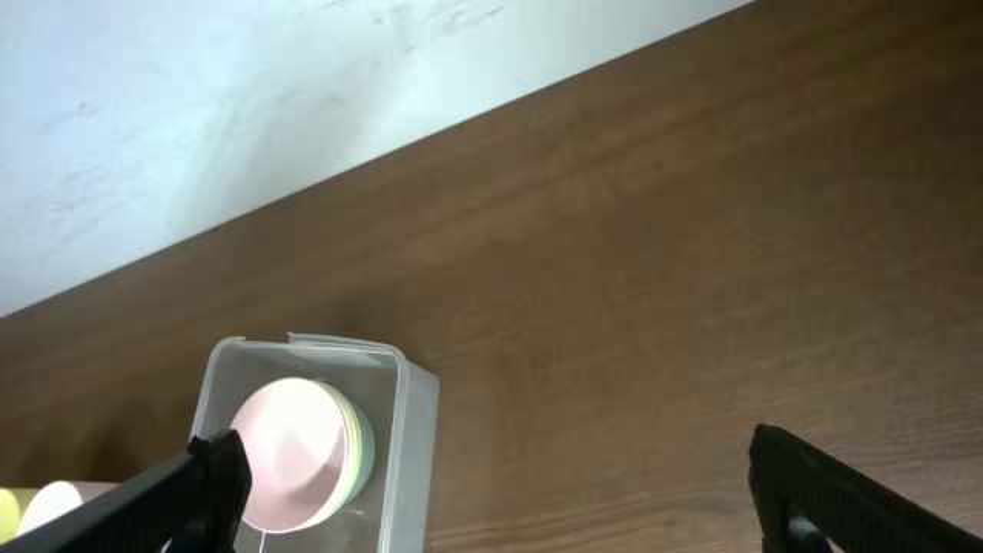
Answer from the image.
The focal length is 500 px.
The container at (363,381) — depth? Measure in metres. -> 0.479
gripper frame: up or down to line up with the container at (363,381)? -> down
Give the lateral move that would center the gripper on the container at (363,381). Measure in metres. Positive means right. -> -0.121
